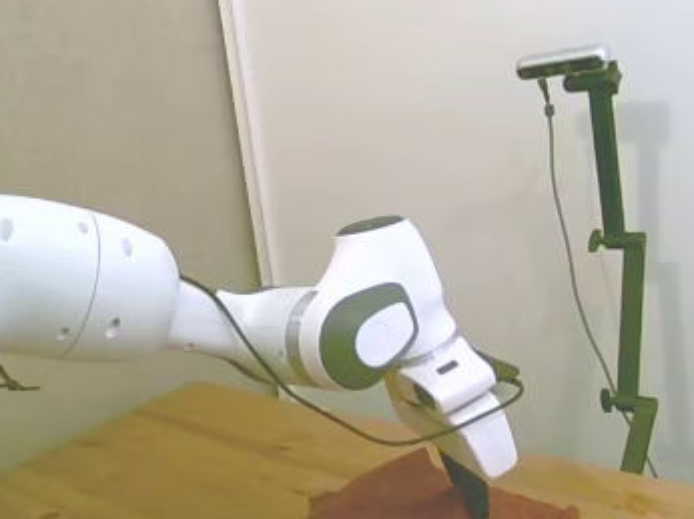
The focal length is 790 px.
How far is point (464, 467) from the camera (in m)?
0.806
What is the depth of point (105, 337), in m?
0.530
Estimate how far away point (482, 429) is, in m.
0.716
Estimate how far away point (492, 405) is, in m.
0.722
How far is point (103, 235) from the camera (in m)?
0.531
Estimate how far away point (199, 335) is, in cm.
70.6
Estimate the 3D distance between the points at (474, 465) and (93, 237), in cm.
41.8
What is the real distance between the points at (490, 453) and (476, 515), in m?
0.148
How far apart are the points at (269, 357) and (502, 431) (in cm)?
22.3
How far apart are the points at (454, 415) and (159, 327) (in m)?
0.301
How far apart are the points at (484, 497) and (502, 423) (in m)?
0.147
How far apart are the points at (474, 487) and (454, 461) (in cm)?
3.6
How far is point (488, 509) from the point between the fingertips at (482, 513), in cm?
1.3
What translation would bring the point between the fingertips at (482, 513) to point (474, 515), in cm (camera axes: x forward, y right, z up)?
-1.0, -1.1, 0.1
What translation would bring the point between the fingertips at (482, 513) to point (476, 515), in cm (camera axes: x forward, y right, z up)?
-1.4, -0.9, 0.2
